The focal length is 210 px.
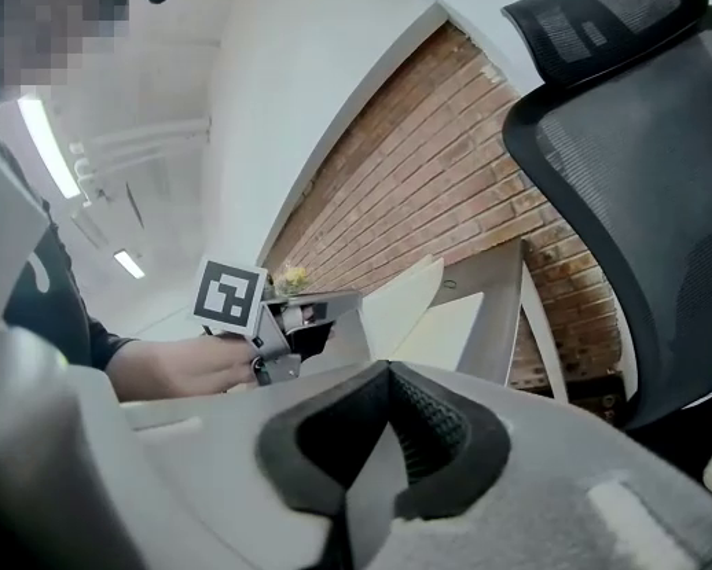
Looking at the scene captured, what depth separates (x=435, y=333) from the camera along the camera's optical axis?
1.146 ft

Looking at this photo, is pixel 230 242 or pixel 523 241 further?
pixel 230 242

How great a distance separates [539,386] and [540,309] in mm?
457

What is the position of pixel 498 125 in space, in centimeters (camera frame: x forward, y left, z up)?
(38.9, -37.7, 43.5)

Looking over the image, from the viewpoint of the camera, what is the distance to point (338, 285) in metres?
1.268

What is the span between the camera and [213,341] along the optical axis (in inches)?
7.71

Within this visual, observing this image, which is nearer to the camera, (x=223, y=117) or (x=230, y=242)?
(x=223, y=117)

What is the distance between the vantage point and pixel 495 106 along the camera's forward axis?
0.366m

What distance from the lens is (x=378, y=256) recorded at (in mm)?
934

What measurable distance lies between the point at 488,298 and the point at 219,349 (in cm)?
40.5

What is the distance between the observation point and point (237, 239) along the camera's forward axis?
191.1cm

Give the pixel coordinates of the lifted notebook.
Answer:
(410, 302)

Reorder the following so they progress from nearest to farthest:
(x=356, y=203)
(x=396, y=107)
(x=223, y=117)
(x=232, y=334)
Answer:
(x=232, y=334)
(x=396, y=107)
(x=356, y=203)
(x=223, y=117)

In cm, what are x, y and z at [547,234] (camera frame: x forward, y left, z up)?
(43.1, -54.1, 13.6)

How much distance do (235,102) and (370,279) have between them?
4.754 ft

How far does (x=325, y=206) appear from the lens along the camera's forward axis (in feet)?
3.391

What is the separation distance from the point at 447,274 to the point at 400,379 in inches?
24.12

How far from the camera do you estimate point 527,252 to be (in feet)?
1.625
